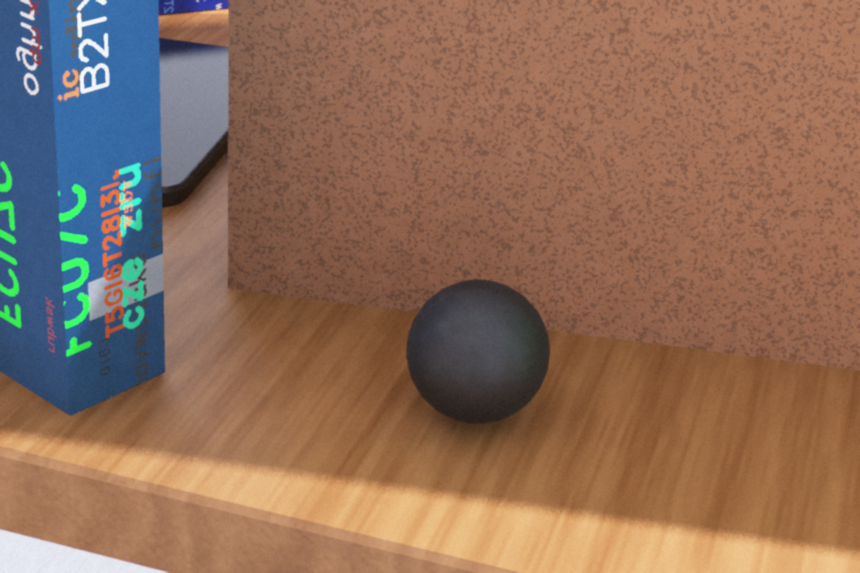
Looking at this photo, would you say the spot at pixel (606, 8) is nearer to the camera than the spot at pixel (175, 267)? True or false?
True.
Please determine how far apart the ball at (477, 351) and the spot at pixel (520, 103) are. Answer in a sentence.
The segment joining the ball at (477, 351) and the spot at pixel (520, 103) has a length of 8.9 cm.
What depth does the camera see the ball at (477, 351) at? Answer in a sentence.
The camera sees the ball at (477, 351) at a depth of 46.1 cm.
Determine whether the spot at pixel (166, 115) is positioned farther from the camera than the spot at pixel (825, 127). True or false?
True.
